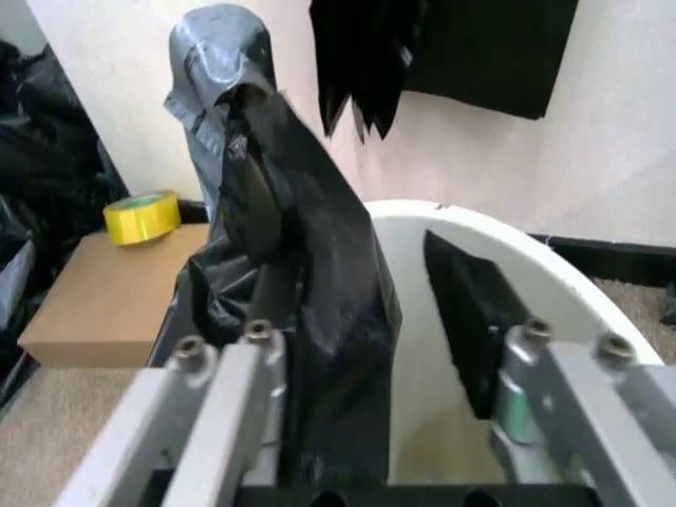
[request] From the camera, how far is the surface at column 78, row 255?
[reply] Approx. 62.0 cm
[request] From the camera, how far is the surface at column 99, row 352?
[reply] Approx. 52.6 cm
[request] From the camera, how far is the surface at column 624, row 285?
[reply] Approx. 47.7 cm
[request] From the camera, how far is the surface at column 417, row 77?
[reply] Approx. 39.1 cm
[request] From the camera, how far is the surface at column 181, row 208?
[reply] Approx. 67.0 cm
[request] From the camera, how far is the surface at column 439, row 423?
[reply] Approx. 29.7 cm
